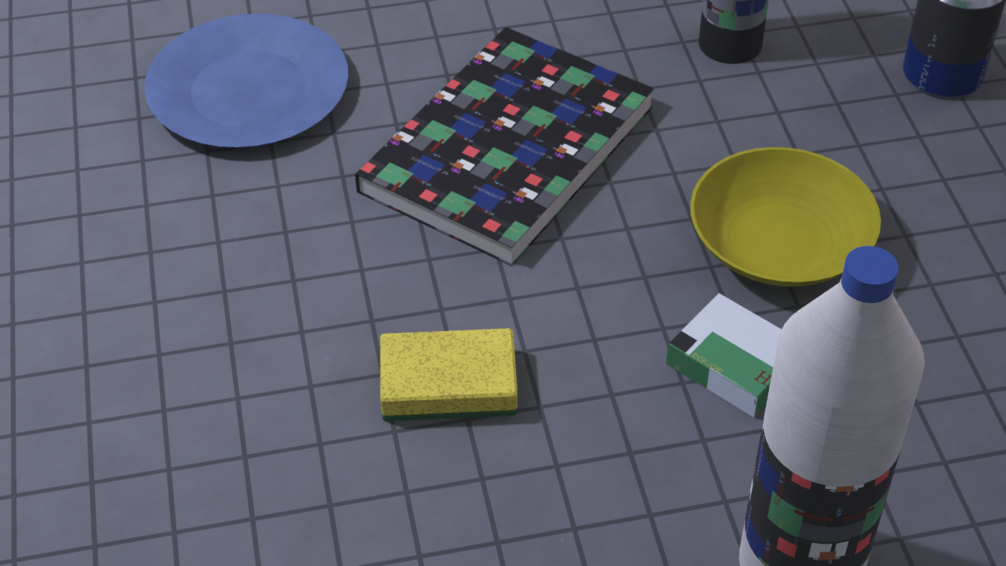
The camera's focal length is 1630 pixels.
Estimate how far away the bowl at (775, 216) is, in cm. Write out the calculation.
Physical size ≈ 15.4 cm
Edges: (691, 216), (879, 216)
Apparent size = 879 − 691 = 188 px
Depth = focal length × physical size / apparent size = 1630 × 15.4 / 188 = 133.5 cm
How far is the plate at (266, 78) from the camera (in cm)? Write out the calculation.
Physical size ≈ 18.4 cm
Edges: (144, 87), (347, 73)
Apparent size = √((347 − 144)² + (87 − 73)²) = 203 px
Depth = focal length × physical size / apparent size = 1630 × 18.4 / 203 = 147.7 cm
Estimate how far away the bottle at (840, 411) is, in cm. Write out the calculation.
Physical size ≈ 8.5 cm
Edges: (768, 398), (907, 424)
Apparent size = √((907 − 768)² + (424 − 398)²) = 141 px
Depth = focal length × physical size / apparent size = 1630 × 8.5 / 141 = 98.3 cm
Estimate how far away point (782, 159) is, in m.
1.40
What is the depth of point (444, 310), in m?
1.32
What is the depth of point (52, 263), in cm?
135.9
